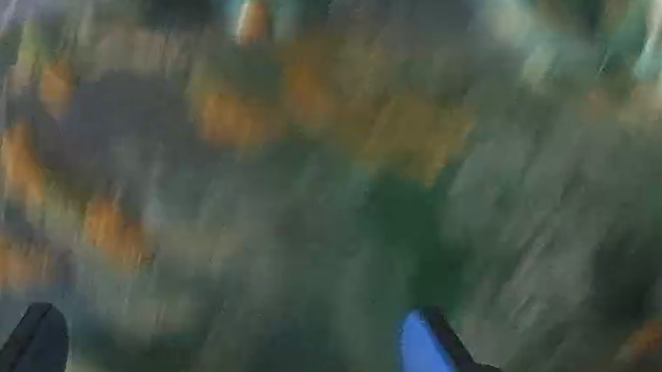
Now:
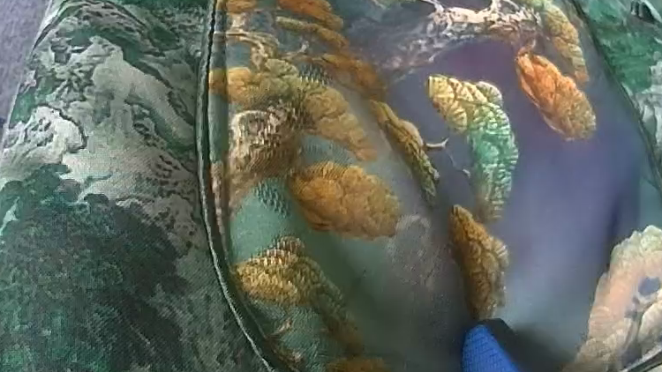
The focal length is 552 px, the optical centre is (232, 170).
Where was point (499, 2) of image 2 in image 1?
out of view
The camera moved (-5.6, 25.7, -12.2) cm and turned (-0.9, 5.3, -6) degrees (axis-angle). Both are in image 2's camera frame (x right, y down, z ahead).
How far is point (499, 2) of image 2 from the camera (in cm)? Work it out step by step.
Same point in image 1: out of view, so can't triangulate
Estimated depth ≈ 15.2 cm
